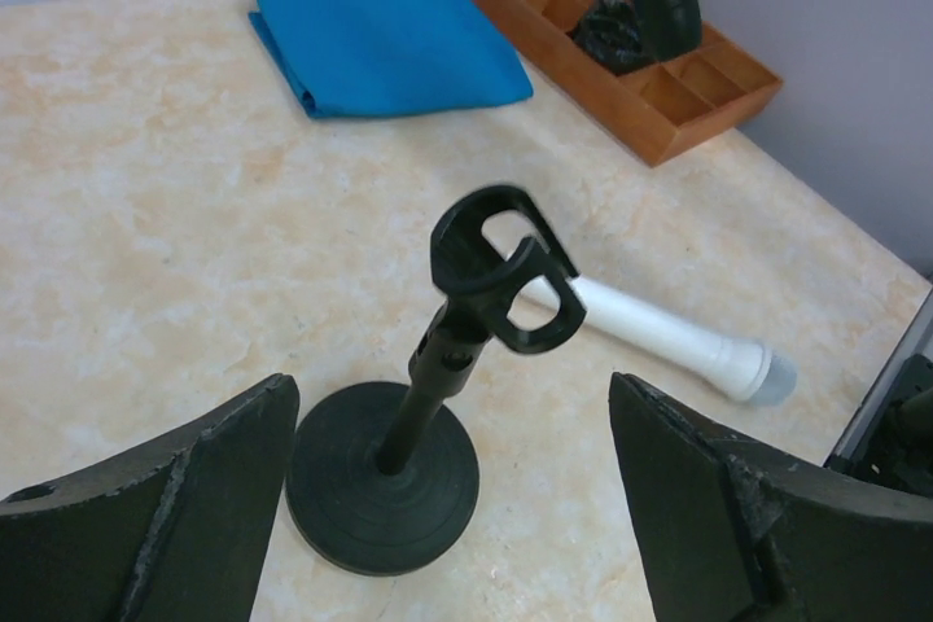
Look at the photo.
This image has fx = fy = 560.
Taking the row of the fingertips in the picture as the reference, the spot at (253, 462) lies below it.
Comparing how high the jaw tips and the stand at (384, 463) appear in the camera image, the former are higher.
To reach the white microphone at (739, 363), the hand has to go right.
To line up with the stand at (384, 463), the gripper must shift left.
